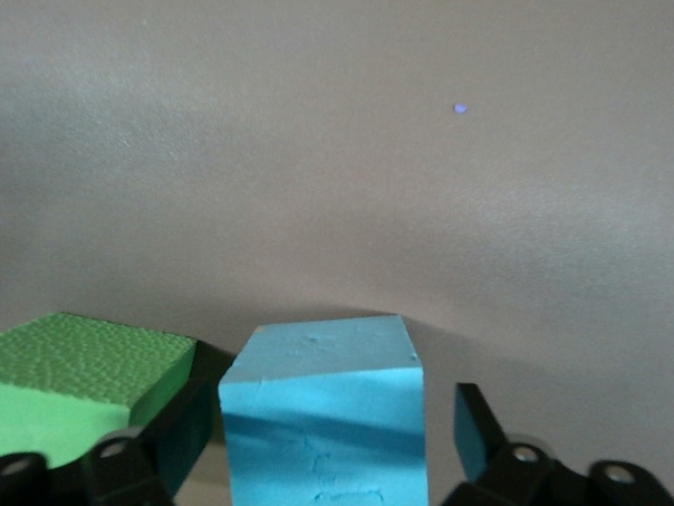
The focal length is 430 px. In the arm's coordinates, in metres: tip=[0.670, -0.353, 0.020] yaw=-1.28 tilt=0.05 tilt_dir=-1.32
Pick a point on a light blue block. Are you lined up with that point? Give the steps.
Light blue block: at (325, 418)
Going straight down, the gripper lands at: (333, 406)
Error right in the picture ≈ -0.001 m
Error up in the picture ≈ 0.013 m (measured in the arm's xy plane; from this camera angle, the point appears below the landing spot)
Picture right, in the arm's axes = (cos(yaw), sin(yaw)) = (cos(-1.28), sin(-1.28)) = (0.287, -0.958)
Picture up, in the arm's axes = (-sin(yaw), cos(yaw)) = (0.958, 0.287)
Move = error right × picture right + error up × picture up = -0.001 × (0.287, -0.958) + 0.013 × (0.958, 0.287) = (0.012, 0.005) m
New position = tip + move = (0.670, -0.353) + (0.012, 0.005) = (0.682, -0.348) m
Length of the move = √(0.012² + 0.005²) = 0.013 m
Lined up (within 0.02 m)? 0.013 < 0.02, so yes
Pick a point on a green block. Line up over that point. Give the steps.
Green block: at (78, 378)
Going straight down, the gripper lands at: (333, 406)
Error right in the picture ≈ -0.080 m
Error up in the picture ≈ 0.024 m
Picture right, in the arm's axes = (cos(yaw), sin(yaw)) = (cos(-1.28), sin(-1.28)) = (0.287, -0.958)
Picture up, in the arm's axes = (-sin(yaw), cos(yaw)) = (0.958, 0.287)
Move = error right × picture right + error up × picture up = -0.080 × (0.287, -0.958) + 0.024 × (0.958, 0.287) = (0.000, 0.084) m
New position = tip + move = (0.670, -0.353) + (0.000, 0.084) = (0.670, -0.269) m
Length of the move = √(0.000² + 0.084²) = 0.084 m
Already lined up (within 0.02 m)? 0.084 ≥ 0.02, so no
